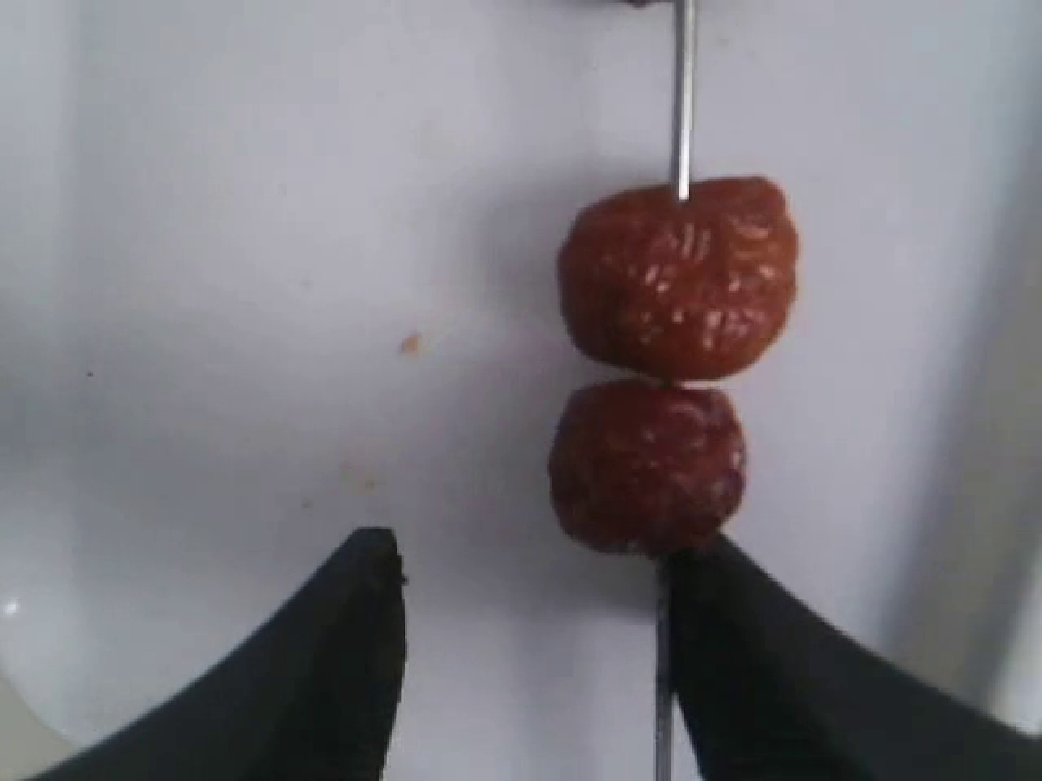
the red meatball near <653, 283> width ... 3 cm
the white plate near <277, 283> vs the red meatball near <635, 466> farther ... The white plate
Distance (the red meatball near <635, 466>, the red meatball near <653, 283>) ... 2 cm
